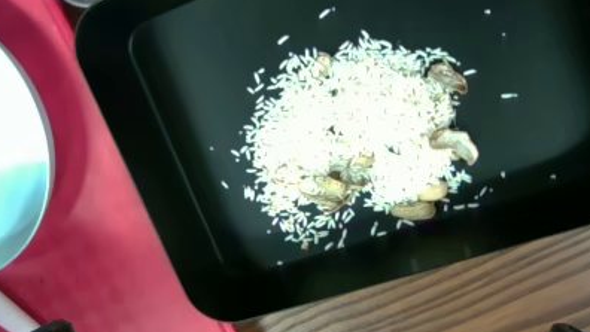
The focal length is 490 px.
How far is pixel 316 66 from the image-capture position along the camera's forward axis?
0.27 m

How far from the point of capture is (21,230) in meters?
0.31

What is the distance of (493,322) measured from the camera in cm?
29.8

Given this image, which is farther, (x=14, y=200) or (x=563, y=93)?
(x=14, y=200)

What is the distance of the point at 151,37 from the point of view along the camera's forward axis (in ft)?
0.91

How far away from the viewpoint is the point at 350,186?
28.1cm

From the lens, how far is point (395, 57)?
0.856ft

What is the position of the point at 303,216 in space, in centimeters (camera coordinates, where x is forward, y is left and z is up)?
(29.4, -0.5, -3.1)

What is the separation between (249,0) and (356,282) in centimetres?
16.9

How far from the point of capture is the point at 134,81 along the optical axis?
0.28m

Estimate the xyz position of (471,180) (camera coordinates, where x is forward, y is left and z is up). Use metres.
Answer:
(0.274, -0.102, -0.009)

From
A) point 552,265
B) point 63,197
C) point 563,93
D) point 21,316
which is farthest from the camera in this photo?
point 21,316

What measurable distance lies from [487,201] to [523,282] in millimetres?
59

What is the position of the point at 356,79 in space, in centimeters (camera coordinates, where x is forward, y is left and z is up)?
(26.6, -3.4, 4.8)

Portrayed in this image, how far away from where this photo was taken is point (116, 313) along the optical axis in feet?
1.09

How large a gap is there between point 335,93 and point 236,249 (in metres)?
0.12

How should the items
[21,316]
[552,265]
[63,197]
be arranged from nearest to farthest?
[552,265] < [63,197] < [21,316]

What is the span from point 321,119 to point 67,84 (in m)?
0.15

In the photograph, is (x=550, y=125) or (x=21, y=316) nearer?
(x=550, y=125)

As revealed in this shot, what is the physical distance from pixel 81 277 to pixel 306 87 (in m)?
0.20

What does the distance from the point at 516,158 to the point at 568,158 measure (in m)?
0.03

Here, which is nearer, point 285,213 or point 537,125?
point 537,125

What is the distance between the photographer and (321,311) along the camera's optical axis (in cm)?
31.3
